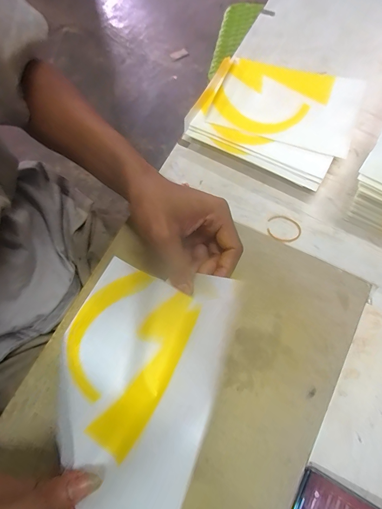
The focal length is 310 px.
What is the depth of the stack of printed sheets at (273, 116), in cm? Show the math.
Edge pixels: (206, 86), (348, 148)
Real size ~ 20.0 cm
Size in the image = sqrt((348 - 206)**2 + (148 - 86)**2) = 155 px
Distance from the camera = focal length * real size / size in the image = 310 * 20.0 / 155 = 40.0 cm
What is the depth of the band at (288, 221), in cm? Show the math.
Edge pixels: (266, 229), (301, 229)
Real size ~ 4.1 cm
Size in the image = 301 - 266 = 35 px
Distance from the camera = focal length * real size / size in the image = 310 * 4.1 / 35 = 36.3 cm
